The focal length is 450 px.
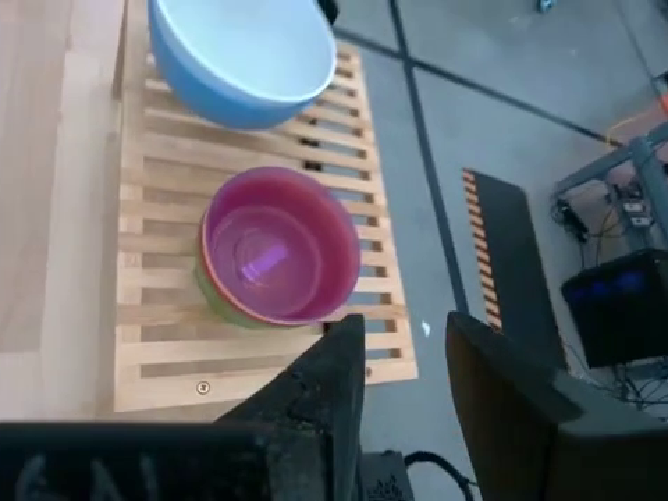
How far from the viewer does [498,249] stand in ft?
7.044

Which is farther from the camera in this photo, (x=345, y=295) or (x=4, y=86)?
(x=4, y=86)

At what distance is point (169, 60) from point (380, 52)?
216.1 centimetres

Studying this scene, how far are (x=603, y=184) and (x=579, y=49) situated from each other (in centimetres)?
169.8

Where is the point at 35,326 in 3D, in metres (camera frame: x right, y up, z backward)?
(-0.276, -0.070, -0.429)

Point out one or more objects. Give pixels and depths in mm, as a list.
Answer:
- purple bowl (283,258): 361 mm

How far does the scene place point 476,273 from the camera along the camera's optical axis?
2005 mm

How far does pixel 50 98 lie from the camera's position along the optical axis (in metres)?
0.515

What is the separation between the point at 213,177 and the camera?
0.390 metres

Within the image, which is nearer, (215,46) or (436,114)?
(215,46)

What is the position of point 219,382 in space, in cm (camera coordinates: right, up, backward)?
(-8.2, -9.4, -32.6)

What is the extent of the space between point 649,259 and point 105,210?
7.329 feet

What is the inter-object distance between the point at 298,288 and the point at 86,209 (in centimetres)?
27.9

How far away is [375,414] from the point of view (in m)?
1.500

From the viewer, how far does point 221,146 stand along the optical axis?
15.88 inches

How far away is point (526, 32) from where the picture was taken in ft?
10.684

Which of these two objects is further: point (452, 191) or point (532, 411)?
point (452, 191)

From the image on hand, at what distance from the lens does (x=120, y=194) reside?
0.344 meters
